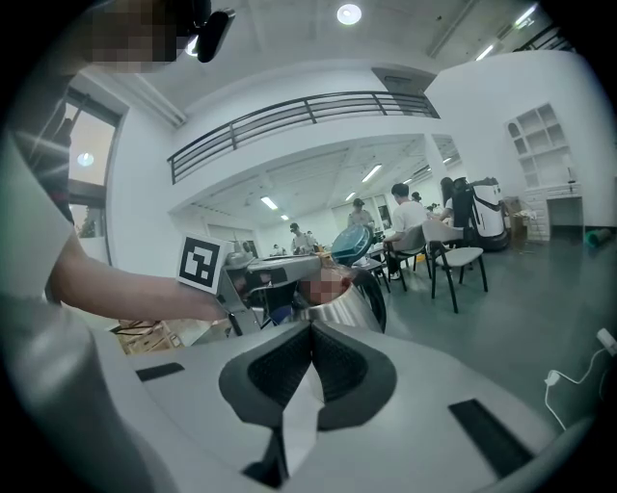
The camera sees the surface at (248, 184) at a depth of 310.6cm.
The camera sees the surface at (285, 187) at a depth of 401.3cm.
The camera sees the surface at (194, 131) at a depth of 239.4cm.
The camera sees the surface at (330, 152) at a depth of 289.5cm.
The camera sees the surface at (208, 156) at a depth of 234.6cm.
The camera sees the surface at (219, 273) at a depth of 14.7cm.
